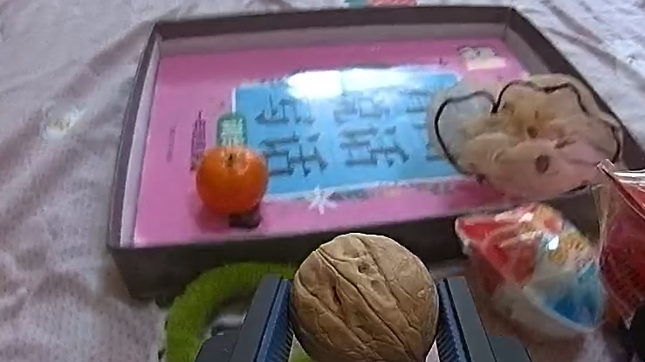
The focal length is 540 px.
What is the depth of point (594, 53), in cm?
45.9
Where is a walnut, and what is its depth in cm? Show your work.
Location: (360, 295)
Endpoints: (291, 308), (435, 308)
Size in the image = 435 − 291 = 144 px
Physical size ≈ 3.0 cm
Depth = focal length × physical size / size in the image = 540 × 3.0 / 144 = 11.2 cm
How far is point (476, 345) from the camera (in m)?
0.093
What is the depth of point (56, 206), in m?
0.275
